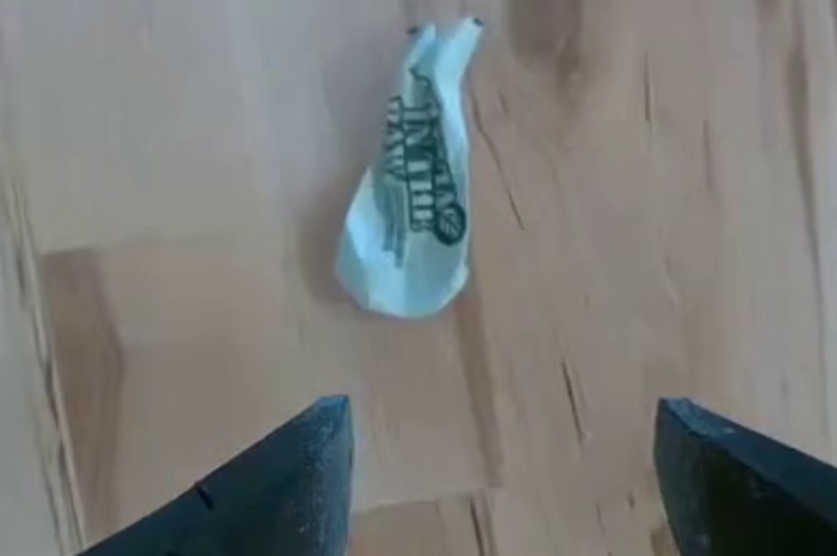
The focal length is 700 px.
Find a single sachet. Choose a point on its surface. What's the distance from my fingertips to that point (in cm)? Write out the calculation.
Where the fingertips would meet: at (514, 424), depth ≈ 10.9 cm
Single sachet: at (408, 220), depth ≈ 14.4 cm
Ahead = object depth − fingertip depth = 14.4 − 10.9 = 3.5 cm
Right of the fingertips ≈ -1.8 cm
Down from the fingertips ≈ -3.6 cm
Straight-line distance = √(ahead² + right² + down²) = √(3.5² + (-1.8)² + (-3.6)²) = 5.3 cm
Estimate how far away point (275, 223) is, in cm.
14.5
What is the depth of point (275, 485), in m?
0.075
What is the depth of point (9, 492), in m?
0.143
